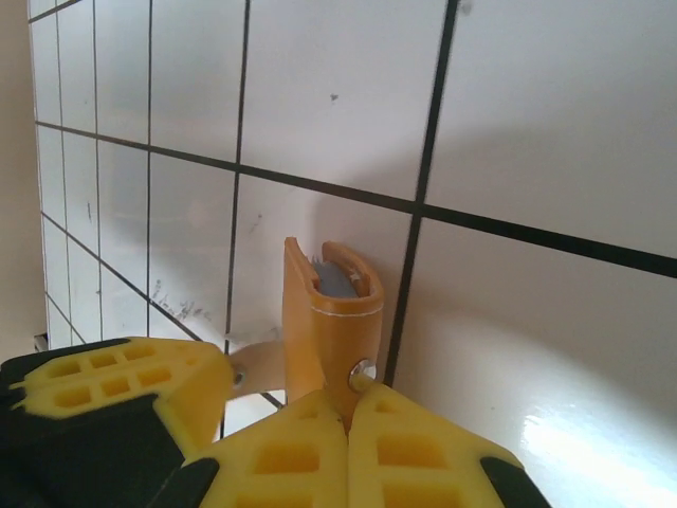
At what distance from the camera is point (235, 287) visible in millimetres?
204

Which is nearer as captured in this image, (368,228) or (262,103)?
(368,228)

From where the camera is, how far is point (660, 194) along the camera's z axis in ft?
0.280

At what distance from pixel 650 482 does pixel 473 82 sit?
104mm

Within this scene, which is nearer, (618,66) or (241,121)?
(618,66)

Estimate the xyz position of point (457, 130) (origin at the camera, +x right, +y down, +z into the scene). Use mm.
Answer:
(33, -35, 115)

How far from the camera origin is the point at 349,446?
0.217ft

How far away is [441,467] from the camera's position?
6.4 centimetres

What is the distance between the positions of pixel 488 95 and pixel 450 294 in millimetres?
55

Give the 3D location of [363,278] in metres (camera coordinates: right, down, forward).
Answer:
(0.008, 0.006, 0.131)

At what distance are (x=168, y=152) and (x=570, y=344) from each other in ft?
0.730

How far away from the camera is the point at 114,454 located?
117 millimetres

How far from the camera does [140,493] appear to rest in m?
0.124

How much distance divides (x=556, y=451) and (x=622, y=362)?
30 millimetres

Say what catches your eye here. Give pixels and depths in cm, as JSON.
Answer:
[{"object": "metal snap", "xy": [362, 370], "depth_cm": 8.7}, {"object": "card holder", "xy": [323, 319], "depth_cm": 8.7}]

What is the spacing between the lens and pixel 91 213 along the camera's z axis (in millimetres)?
351

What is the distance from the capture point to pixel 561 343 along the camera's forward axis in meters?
0.102

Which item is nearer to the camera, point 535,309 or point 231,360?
point 535,309
